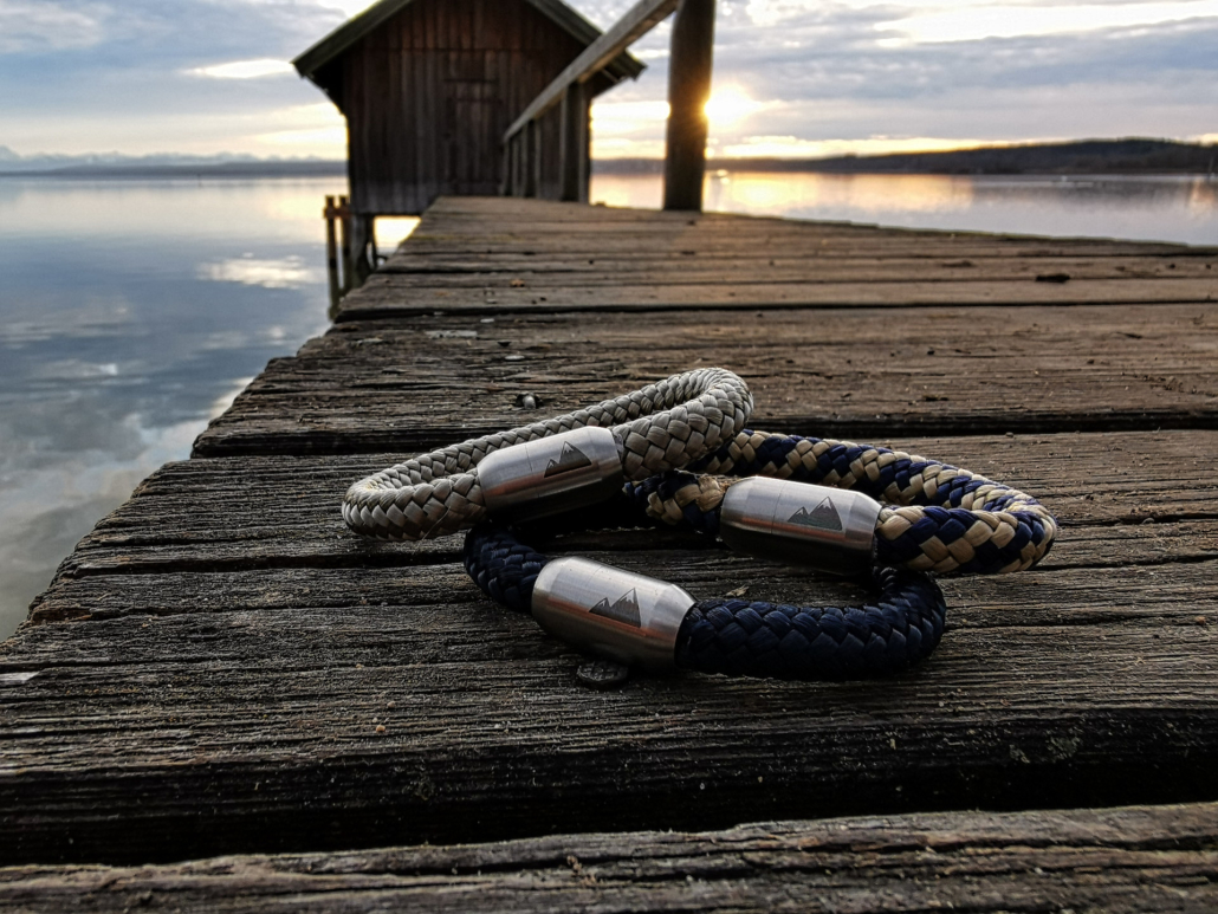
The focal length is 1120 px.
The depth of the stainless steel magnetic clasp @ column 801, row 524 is 17.0 centimeters.
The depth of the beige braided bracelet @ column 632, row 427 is 18.9 centimeters.
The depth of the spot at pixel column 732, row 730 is 14.9 centimeters.
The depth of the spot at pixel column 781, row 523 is 17.2 centimeters.
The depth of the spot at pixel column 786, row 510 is 17.2 centimeters.
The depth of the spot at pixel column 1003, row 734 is 14.8 centimeters.
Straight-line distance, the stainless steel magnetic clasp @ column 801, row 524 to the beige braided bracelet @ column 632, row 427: 3.5 centimeters.
